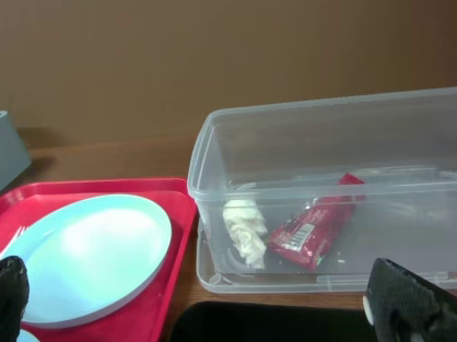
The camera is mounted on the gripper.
The Euclidean distance from the gripper fingertips to the white napkin located at (x=242, y=230) is 8 inches.
The distance between the camera and the red wrapper located at (x=316, y=226) comes out to 11 inches.
With respect to the fingers, the red wrapper located at (x=316, y=226) is located on the right.
